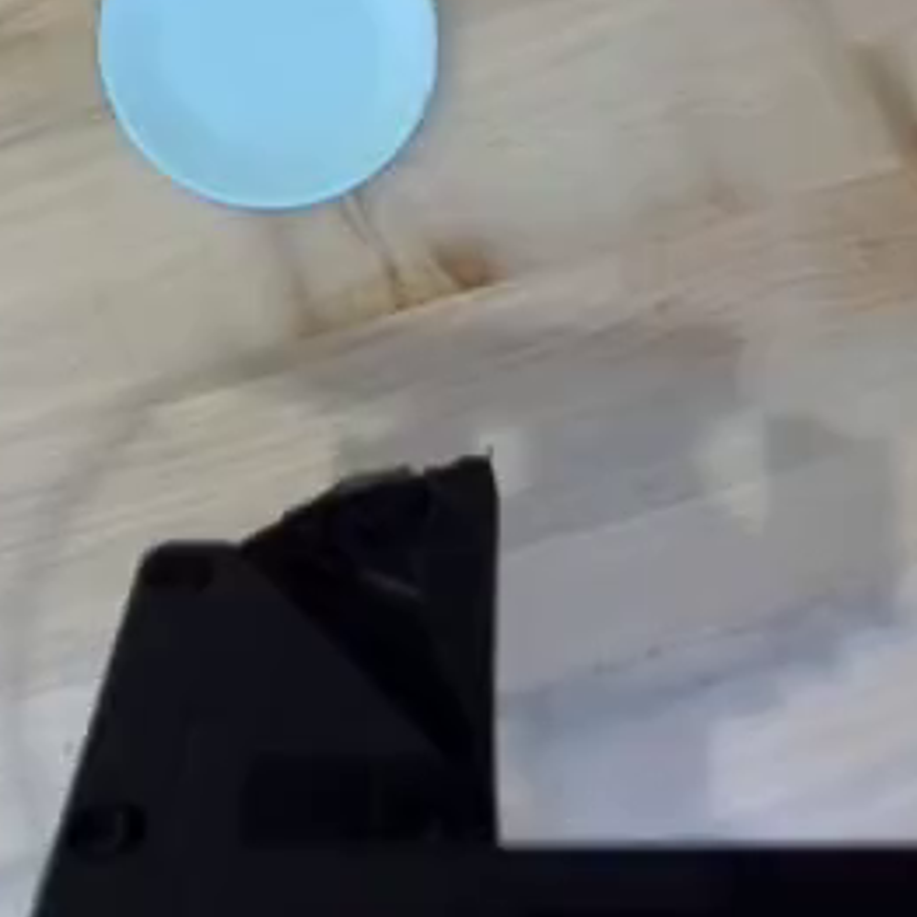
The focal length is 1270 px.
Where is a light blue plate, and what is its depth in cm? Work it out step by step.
Pixel: (271, 12)
Opposite edges: (99, 43), (435, 43)
Size in the image = 435 - 99 = 336 px
Real size ≈ 11.4 cm
Distance from the camera = focal length × real size / size in the image = 1270 × 11.4 / 336 = 43.1 cm
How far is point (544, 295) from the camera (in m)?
0.446
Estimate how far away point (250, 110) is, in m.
0.439
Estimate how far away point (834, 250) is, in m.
0.452
